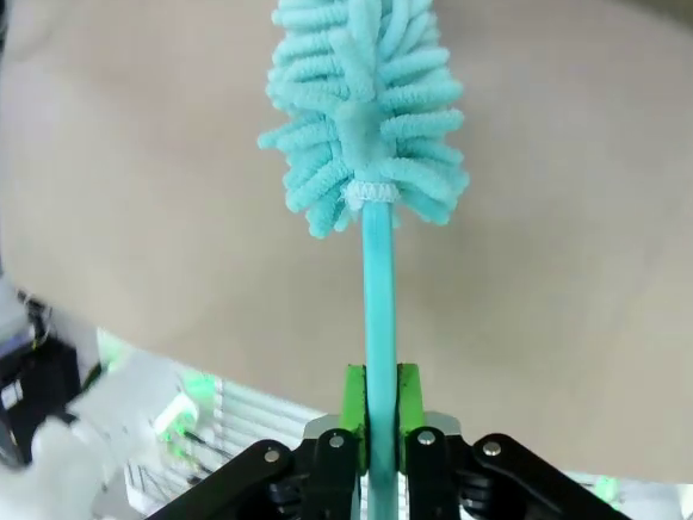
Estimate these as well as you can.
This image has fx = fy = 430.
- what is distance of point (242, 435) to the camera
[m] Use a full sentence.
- The scene depth at point (242, 435) is 0.62m.
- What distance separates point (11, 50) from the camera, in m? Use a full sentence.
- From the viewpoint of this photo, point (11, 50) is 0.39m away.
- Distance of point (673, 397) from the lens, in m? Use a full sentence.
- The distance from the camera to point (673, 397) is 0.31m.
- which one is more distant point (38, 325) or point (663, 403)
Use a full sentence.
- From the camera's viewpoint, the farther of point (38, 325) and point (663, 403) is point (38, 325).
